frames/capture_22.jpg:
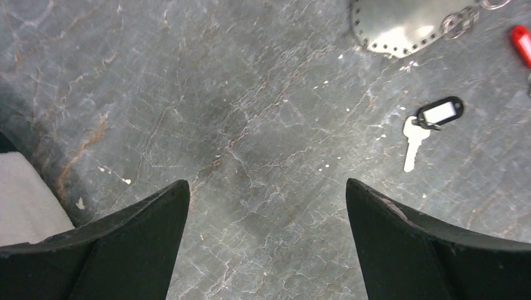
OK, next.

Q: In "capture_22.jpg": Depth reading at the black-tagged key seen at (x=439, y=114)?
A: Its depth is about 252 mm.
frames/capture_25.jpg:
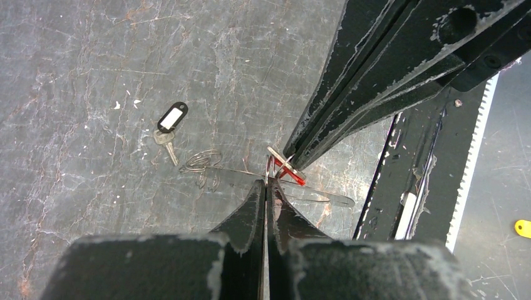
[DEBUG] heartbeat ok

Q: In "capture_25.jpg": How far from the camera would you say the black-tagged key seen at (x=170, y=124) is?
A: Close to 349 mm.
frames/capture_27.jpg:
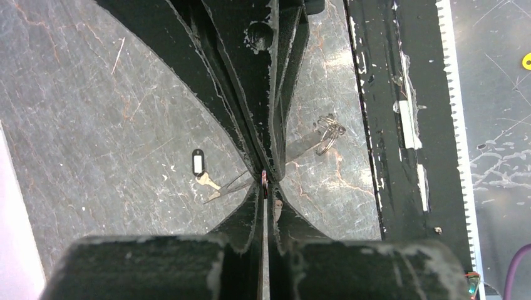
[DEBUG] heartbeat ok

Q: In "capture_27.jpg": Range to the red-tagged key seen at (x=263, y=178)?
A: Roughly 131 mm.
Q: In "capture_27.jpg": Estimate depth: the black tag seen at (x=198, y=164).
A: About 466 mm.
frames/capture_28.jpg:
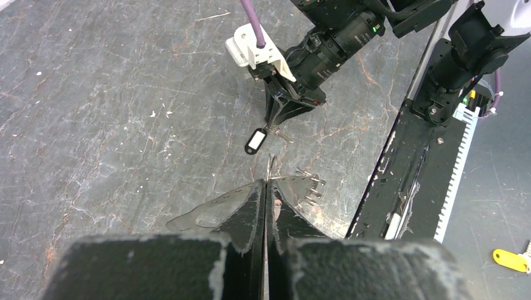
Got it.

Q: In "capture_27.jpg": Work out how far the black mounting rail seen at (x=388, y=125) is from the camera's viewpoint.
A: 396 mm.
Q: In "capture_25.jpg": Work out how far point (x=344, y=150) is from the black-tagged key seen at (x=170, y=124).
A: Around 234 mm, point to point.
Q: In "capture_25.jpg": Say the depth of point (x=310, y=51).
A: Somewhere near 395 mm.
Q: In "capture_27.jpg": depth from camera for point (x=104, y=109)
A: 497 mm, roughly.
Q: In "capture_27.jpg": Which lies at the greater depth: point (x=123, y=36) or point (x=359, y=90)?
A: That would be point (x=123, y=36).
